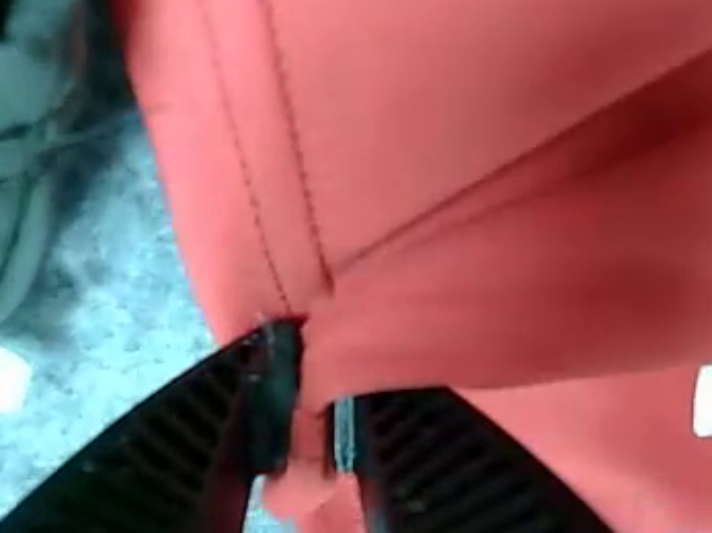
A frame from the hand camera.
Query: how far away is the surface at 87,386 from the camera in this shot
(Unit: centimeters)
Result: Looks like 14.5 centimeters.
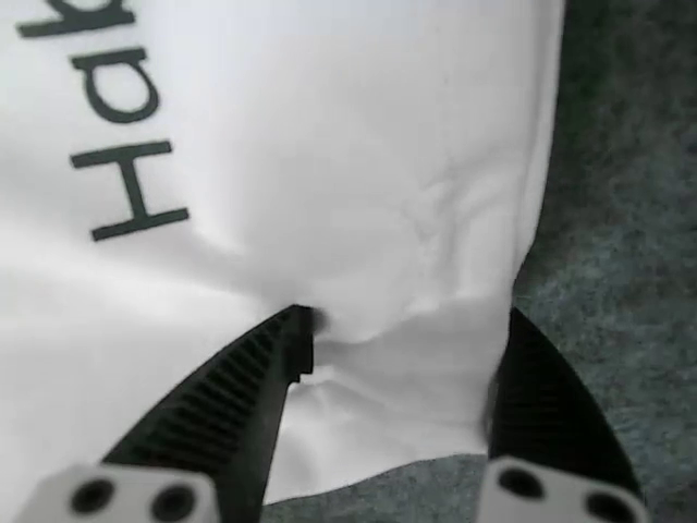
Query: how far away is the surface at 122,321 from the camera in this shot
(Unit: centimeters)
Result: Looks like 13.0 centimeters.
